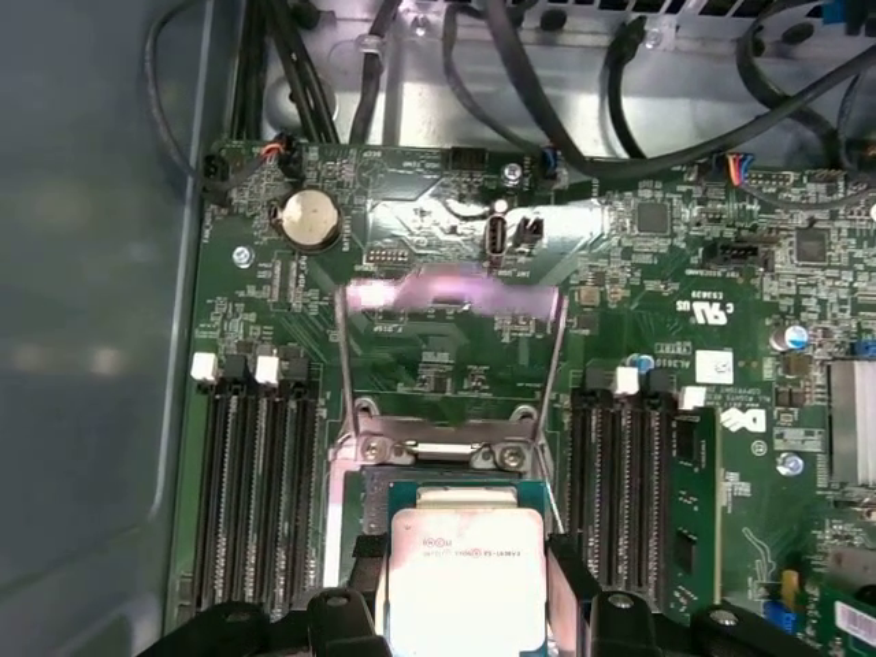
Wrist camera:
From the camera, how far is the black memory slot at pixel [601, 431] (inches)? The photo places the black memory slot at pixel [601, 431] at a depth of 7.3 in.
